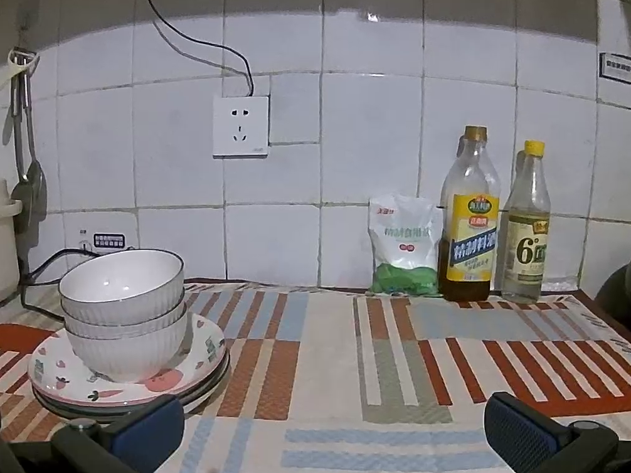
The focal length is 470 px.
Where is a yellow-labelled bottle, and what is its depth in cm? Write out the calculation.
Location: (470, 198)
Opposite edges: (443, 212), (498, 215)
Size in the image = √((498 − 443)² + (215 − 212)²) = 55 px
Physical size ≈ 8.2 cm
Distance = focal length × physical size ÷ size in the image = 470 × 8.2 ÷ 55 = 70.1 cm
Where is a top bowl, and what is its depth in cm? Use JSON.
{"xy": [114, 275], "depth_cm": 43.1}
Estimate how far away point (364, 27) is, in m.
0.621
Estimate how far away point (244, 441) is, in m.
0.367
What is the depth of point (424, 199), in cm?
70.3
